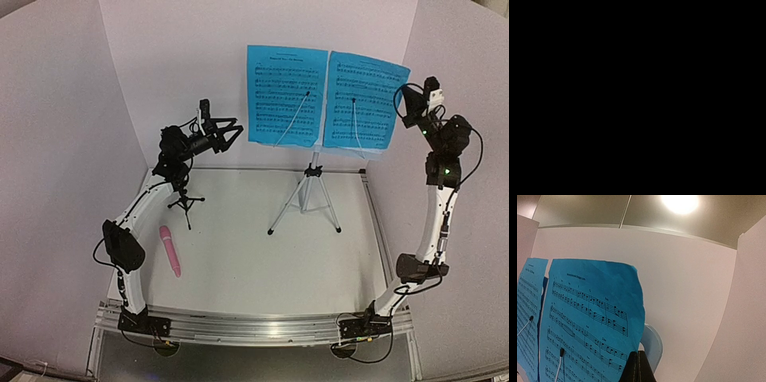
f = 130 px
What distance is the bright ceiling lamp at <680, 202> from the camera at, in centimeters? Roughly 48.4cm from the viewpoint.
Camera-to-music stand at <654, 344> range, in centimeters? 12.2cm.
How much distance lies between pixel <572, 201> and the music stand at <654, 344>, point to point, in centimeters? It comes to 93.5cm.
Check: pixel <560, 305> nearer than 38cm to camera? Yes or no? yes
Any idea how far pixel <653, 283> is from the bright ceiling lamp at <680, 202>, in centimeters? Around 38.3cm, point to point.
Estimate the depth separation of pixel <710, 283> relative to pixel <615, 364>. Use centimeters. The gap is 30.1cm.
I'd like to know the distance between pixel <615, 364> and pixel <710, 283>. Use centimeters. approx 41.3cm
